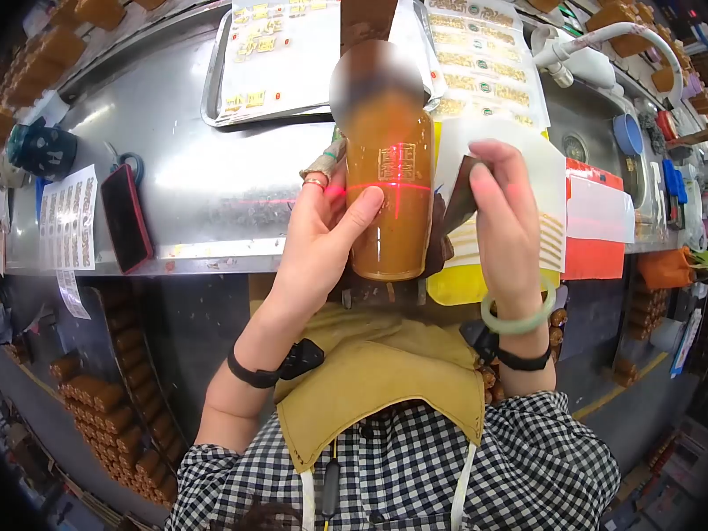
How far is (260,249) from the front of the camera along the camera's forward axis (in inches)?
13.67

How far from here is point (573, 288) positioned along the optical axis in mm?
979

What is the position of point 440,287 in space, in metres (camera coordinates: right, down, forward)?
(0.113, 0.029, 0.345)

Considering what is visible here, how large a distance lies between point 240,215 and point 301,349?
0.190 meters

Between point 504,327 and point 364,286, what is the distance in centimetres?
17.9

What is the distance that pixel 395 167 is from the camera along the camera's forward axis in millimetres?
210

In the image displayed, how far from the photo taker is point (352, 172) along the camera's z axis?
0.238m

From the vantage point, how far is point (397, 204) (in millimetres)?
222

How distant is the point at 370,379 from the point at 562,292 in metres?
0.962

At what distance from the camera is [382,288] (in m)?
0.342

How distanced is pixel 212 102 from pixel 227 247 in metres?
0.219

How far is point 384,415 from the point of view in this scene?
23.0 cm

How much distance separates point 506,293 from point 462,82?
33.7 cm

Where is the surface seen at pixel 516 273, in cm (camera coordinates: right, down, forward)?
(11.8, 0.7, 17.3)

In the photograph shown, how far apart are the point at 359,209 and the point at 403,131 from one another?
0.086 metres

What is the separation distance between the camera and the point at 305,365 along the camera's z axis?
0.302 m

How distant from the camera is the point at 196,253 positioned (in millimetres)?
339

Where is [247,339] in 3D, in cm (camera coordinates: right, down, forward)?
(-10.3, 7.2, 24.1)
